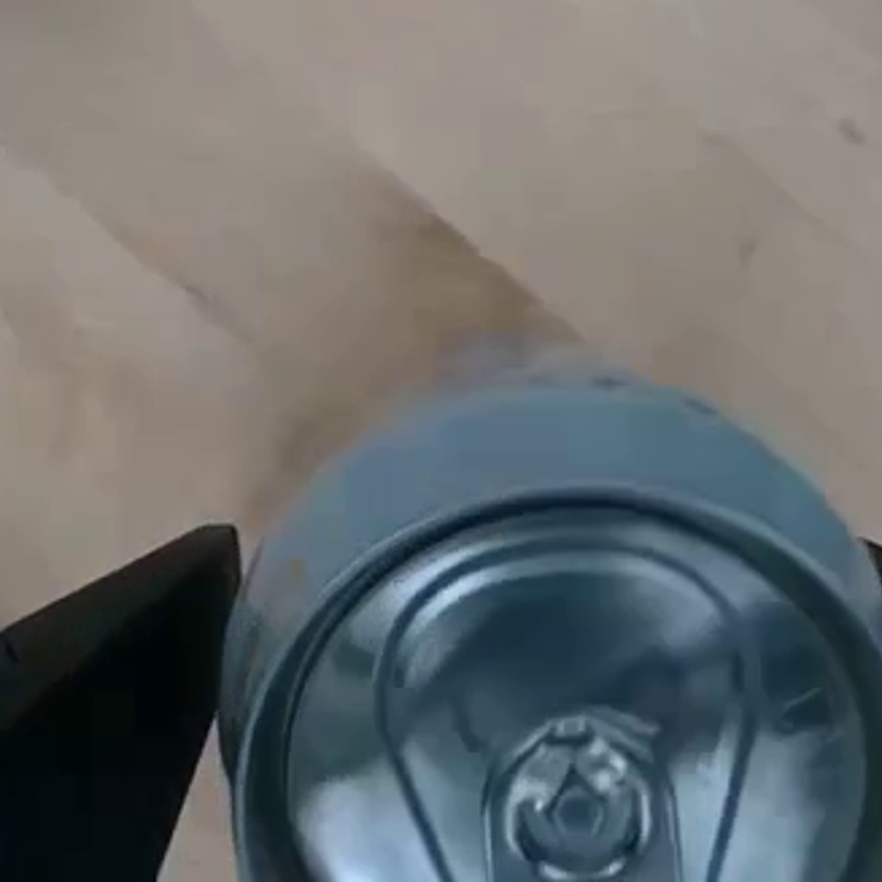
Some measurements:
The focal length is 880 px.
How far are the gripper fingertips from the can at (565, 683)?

0.036 m

